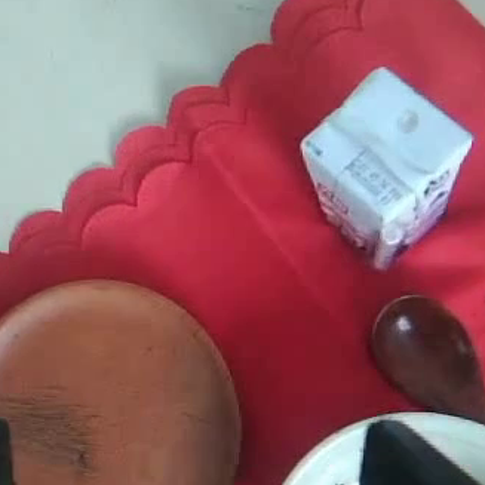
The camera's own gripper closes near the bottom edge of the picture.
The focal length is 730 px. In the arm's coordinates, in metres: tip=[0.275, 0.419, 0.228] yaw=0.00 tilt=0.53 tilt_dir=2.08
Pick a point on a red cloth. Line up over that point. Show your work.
Red cloth: pixel (205, 217)
Spot straight below the gripper: (308, 385)
Error right in the image: about -0.053 m
Error up in the image: about 0.084 m
Image right, in the arm's axes = (cos(yaw), sin(yaw)) = (cos(0.00), sin(0.00)) = (1.000, 0.000)
Image up, in the arm's axes = (-sin(yaw), cos(yaw)) = (0.000, 1.000)
Move = error right * image right + error up * image up = -0.053 * (1.000, 0.000) + 0.084 * (0.000, 1.000) = (-0.053, 0.084) m
Goal = tip + move = (0.275, 0.419) + (-0.053, 0.084) = (0.222, 0.503) m
Length of the move = sqrt((-0.053)^2 + 0.084^2) = 0.099 m
Already lined up (within 0.02 m)? 0.099 >= 0.02, so no
